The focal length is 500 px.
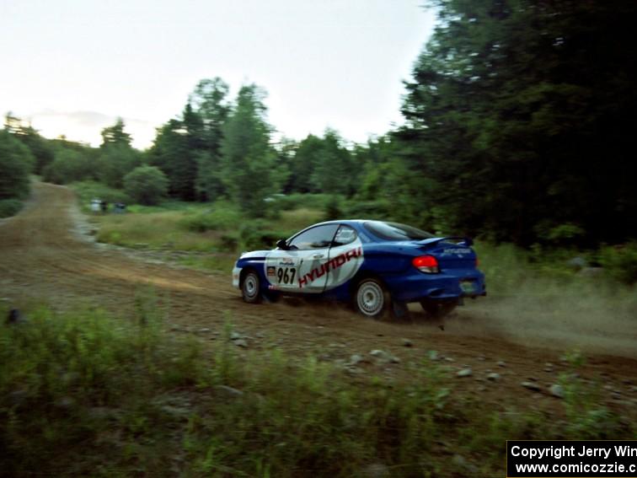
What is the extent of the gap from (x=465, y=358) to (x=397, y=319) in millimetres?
1756

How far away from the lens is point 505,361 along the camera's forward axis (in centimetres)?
531

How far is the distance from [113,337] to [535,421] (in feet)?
13.2

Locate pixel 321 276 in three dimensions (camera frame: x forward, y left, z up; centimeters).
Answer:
(789, -5, -59)

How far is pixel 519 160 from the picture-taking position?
38.6 feet

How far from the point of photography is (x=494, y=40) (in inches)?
506

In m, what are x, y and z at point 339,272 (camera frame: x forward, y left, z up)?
(7.63, -0.33, -0.51)

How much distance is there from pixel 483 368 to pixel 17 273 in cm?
1151

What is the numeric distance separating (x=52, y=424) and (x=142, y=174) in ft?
199

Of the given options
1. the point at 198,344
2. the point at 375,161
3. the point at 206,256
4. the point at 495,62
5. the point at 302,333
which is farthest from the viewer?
the point at 375,161

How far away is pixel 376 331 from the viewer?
6571mm

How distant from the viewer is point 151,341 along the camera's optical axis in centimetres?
502

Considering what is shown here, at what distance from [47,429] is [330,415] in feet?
6.77

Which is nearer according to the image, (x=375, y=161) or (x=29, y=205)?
(x=375, y=161)

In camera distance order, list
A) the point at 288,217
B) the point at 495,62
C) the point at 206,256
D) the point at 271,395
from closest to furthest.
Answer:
the point at 271,395 → the point at 495,62 → the point at 206,256 → the point at 288,217

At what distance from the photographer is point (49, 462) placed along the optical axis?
3.29m

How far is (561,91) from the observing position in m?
10.6

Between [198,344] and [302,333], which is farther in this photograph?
[302,333]

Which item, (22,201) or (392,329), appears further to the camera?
(22,201)

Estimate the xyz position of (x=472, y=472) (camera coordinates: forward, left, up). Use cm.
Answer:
(316, -96, -146)

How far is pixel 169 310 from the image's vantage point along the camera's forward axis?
764 cm

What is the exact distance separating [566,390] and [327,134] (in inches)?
1967

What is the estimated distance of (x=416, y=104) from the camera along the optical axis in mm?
14730
